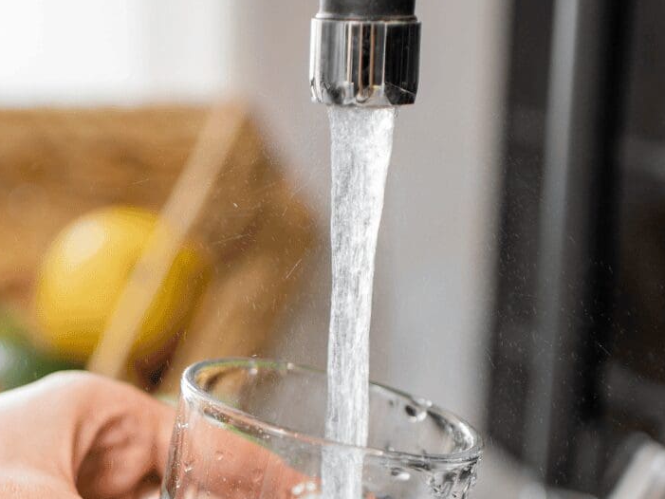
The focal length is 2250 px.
Operator: The yellow lemon at (101,281): how wide? Tell me briefly.
Robot: Somewhere near 69 millimetres.
